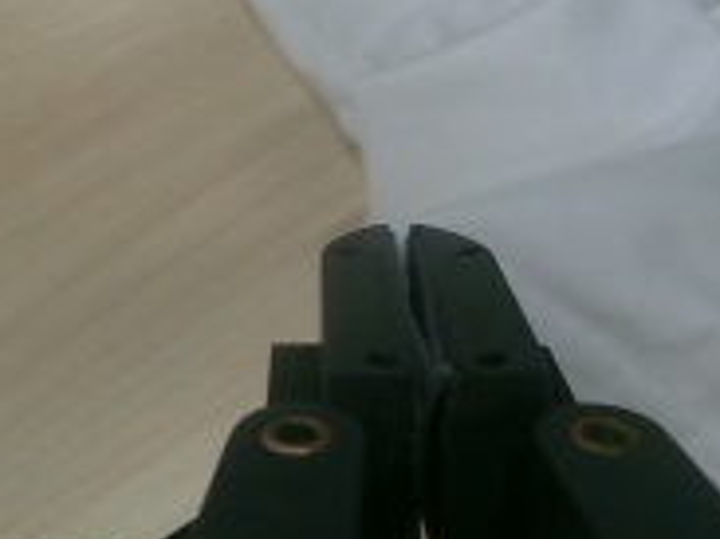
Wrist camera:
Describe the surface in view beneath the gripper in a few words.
A light, wood-grained surface

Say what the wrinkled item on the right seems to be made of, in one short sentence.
It seems to be made of thin woven fabric.

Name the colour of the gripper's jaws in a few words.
Black

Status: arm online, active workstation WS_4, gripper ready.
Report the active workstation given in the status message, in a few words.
WS_4

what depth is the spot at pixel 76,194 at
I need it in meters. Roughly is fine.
0.21

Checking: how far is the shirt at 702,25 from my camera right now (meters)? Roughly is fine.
0.23

